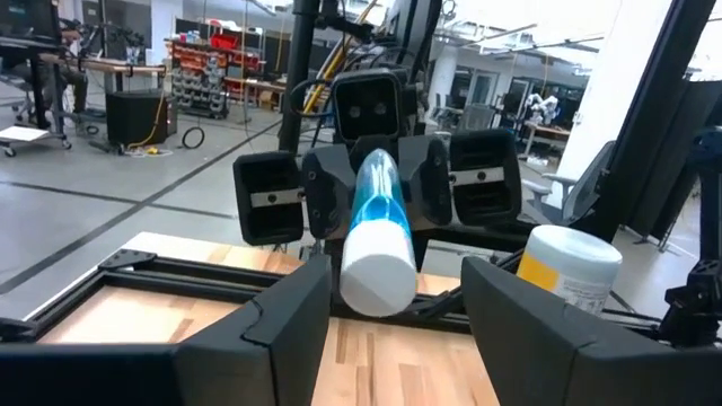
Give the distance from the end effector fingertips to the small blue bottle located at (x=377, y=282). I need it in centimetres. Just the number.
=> 0.8
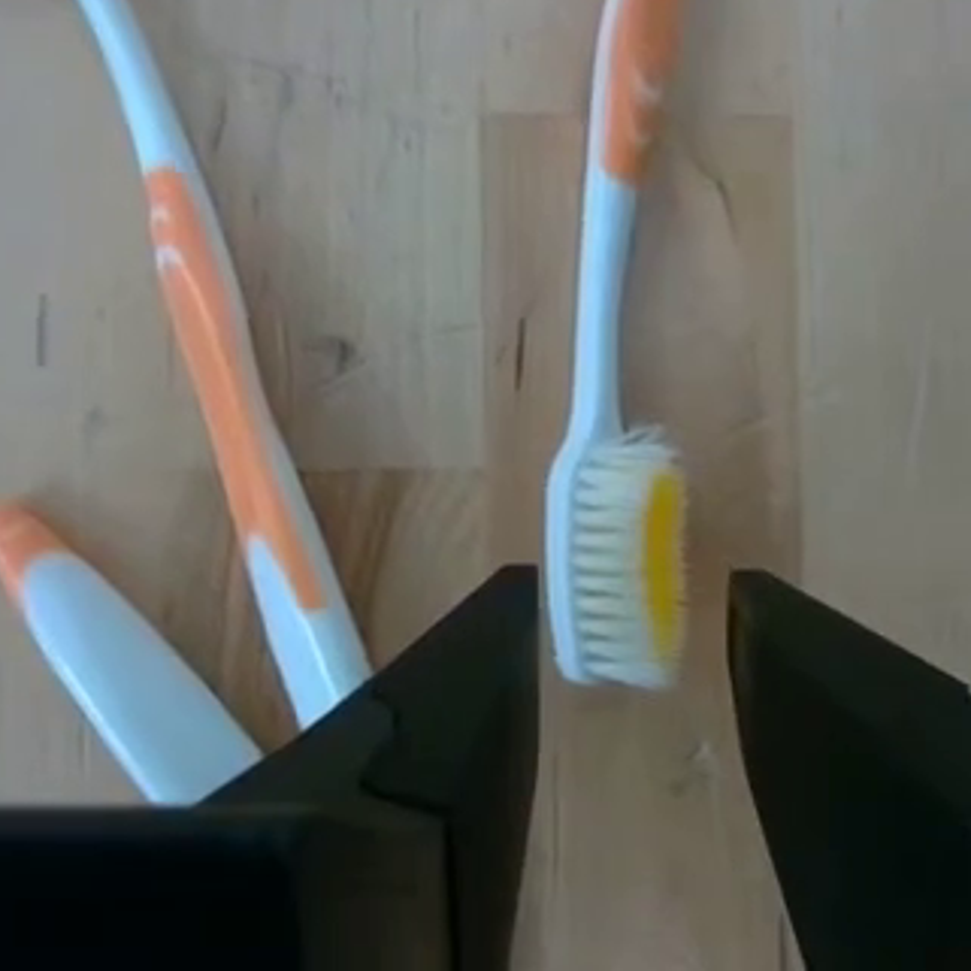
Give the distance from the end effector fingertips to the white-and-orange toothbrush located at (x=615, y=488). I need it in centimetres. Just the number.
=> 1.8
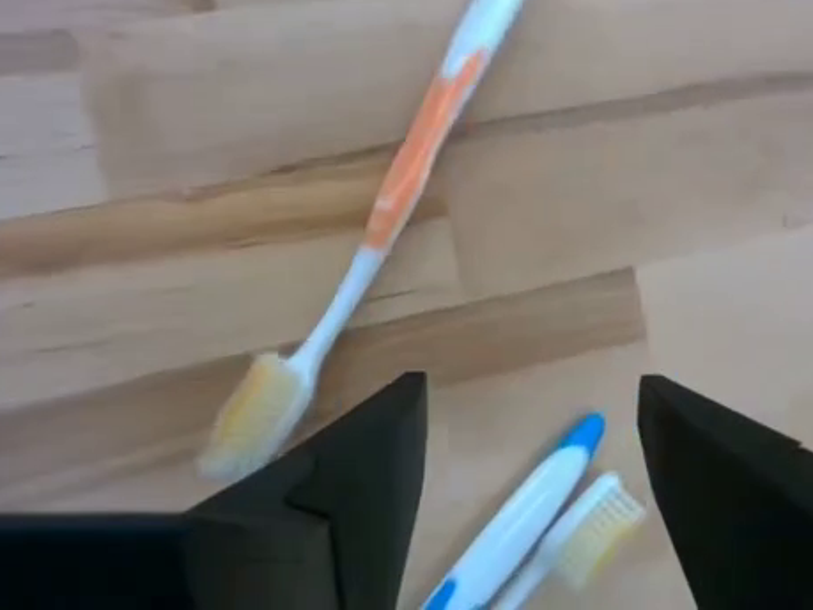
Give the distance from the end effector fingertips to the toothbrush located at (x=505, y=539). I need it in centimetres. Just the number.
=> 6.7
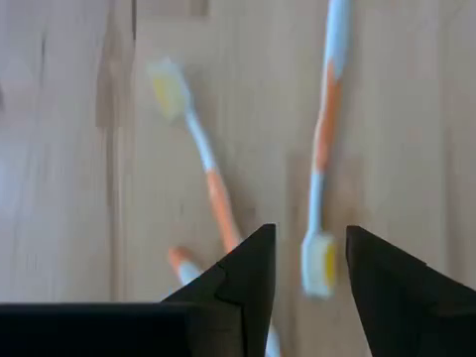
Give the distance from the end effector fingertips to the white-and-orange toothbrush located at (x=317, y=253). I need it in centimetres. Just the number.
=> 6.0
